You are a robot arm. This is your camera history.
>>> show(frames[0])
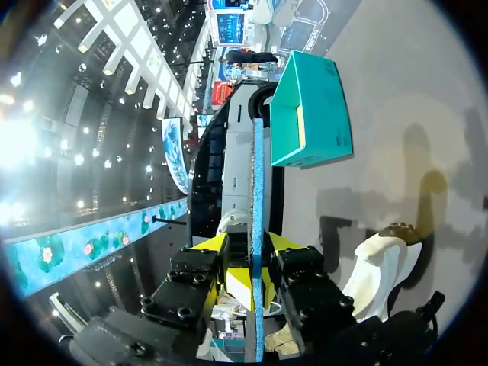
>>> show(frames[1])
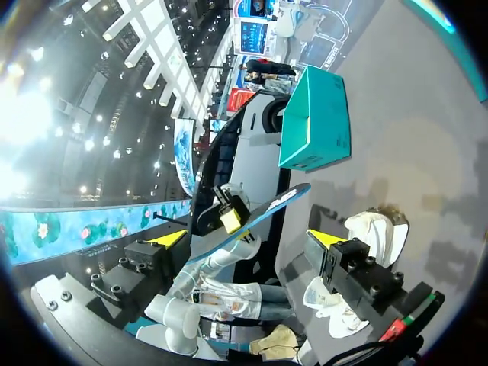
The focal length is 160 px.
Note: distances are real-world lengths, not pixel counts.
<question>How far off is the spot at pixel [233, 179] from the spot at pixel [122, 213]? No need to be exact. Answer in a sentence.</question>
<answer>Going straight from the spot at pixel [122, 213] to the spot at pixel [233, 179] covers 17 feet.</answer>
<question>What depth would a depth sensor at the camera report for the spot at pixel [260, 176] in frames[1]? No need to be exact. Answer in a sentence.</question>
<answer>The z-distance from the camera to the spot at pixel [260, 176] in frames[1] is 9 feet.</answer>
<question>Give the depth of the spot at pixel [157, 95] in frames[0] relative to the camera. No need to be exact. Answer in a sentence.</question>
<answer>Looking through the camera, the spot at pixel [157, 95] in frames[0] is about 20 feet away.</answer>
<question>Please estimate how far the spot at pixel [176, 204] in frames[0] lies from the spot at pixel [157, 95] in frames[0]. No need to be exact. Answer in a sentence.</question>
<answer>The real-world distance between the spot at pixel [176, 204] in frames[0] and the spot at pixel [157, 95] in frames[0] is approximately 17 feet.</answer>
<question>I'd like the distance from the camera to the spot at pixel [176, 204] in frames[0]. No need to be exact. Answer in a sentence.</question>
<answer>Judging by eye, the spot at pixel [176, 204] in frames[0] is 24 feet from the camera.</answer>
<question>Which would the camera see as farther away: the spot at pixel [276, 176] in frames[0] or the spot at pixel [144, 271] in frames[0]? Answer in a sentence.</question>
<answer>Comparing the spot at pixel [144, 271] in frames[0] and the spot at pixel [276, 176] in frames[0], the more distant object is the spot at pixel [144, 271] in frames[0].</answer>
